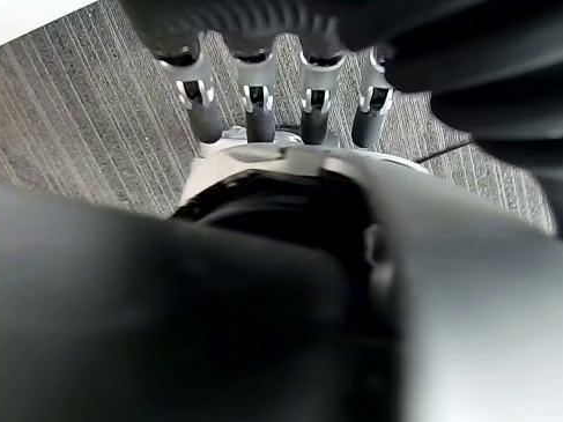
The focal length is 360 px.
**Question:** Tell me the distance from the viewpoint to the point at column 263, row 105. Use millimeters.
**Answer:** around 178 mm

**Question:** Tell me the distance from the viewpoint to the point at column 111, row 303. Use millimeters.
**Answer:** around 68 mm

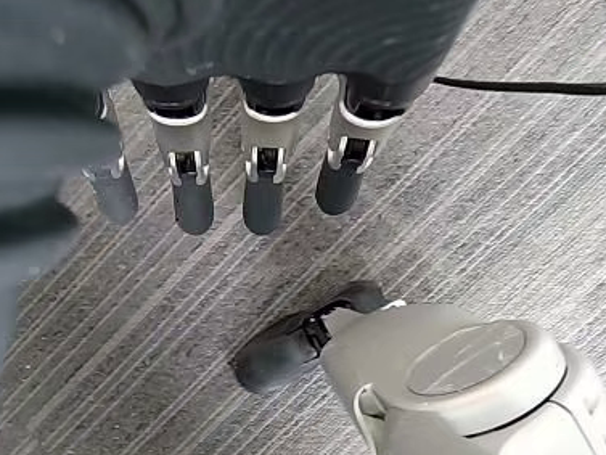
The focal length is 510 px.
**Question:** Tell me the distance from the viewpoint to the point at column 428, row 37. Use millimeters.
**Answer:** around 102 mm

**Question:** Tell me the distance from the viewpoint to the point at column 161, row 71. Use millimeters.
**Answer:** around 90 mm

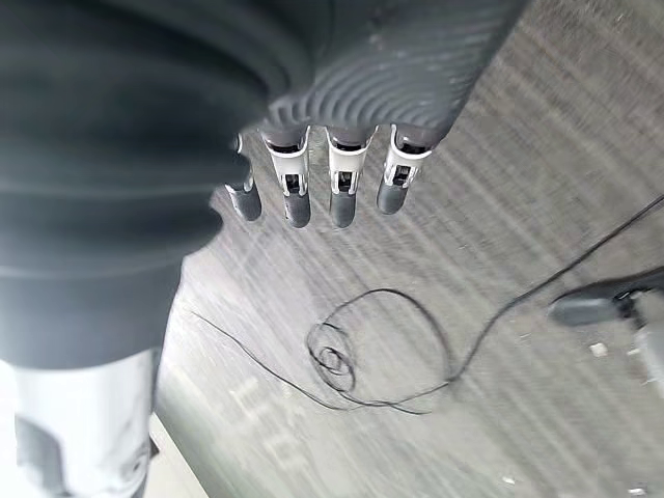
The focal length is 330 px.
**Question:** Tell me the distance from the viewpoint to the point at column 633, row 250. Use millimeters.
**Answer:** around 536 mm

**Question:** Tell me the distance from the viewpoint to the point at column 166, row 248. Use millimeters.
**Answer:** around 56 mm

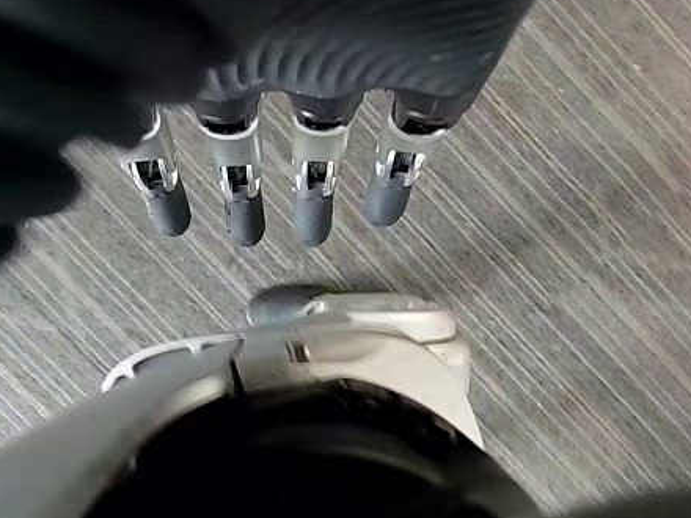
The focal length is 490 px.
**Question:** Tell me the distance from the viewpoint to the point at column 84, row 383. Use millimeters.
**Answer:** around 610 mm

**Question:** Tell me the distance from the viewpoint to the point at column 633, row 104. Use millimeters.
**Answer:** around 646 mm

